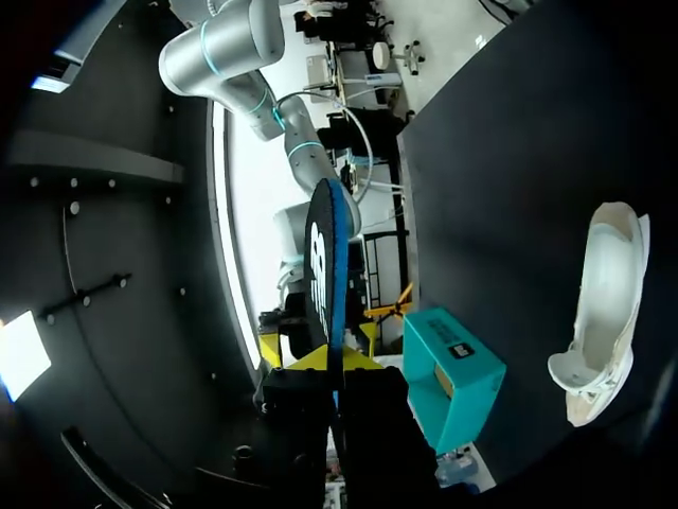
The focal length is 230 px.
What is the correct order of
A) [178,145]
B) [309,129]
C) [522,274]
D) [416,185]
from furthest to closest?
[178,145] → [416,185] → [309,129] → [522,274]

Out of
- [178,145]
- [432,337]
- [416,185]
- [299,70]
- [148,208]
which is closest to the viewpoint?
[432,337]

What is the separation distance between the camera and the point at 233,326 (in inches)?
113.60

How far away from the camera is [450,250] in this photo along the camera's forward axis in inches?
23.41

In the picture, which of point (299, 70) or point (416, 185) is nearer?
point (416, 185)

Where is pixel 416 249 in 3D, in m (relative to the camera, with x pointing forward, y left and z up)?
(0.869, -0.322, 0.042)

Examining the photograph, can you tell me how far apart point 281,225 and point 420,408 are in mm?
695

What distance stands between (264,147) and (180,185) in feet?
4.372

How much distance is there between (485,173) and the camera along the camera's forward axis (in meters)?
0.372

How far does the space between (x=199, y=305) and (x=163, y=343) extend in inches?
34.75

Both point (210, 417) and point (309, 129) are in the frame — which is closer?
point (309, 129)

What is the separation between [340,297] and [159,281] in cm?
306.9

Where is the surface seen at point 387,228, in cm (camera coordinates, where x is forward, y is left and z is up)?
(313.4, -71.3, 45.2)

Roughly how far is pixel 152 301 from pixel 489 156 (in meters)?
3.092

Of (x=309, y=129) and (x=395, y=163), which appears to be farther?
(x=395, y=163)

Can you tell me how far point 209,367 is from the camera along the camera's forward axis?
9.486ft

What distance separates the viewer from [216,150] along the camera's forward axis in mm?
2559

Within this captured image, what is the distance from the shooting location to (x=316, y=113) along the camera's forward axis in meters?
2.754

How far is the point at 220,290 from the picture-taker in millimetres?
2857

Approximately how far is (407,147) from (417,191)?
0.188 m

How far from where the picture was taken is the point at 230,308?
9.333 ft

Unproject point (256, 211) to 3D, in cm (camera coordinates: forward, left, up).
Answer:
(301.8, 115.3, 69.6)

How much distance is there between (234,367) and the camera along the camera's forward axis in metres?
3.054
